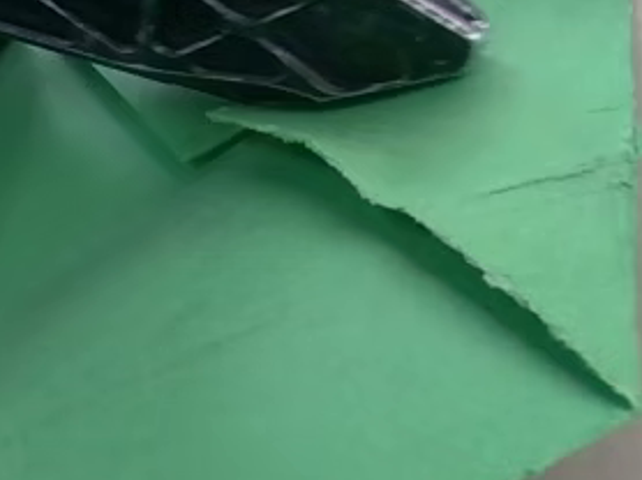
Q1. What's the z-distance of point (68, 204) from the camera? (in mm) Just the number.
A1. 126

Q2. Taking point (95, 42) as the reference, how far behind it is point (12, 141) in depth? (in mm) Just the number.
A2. 25

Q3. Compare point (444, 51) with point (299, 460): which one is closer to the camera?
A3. point (299, 460)

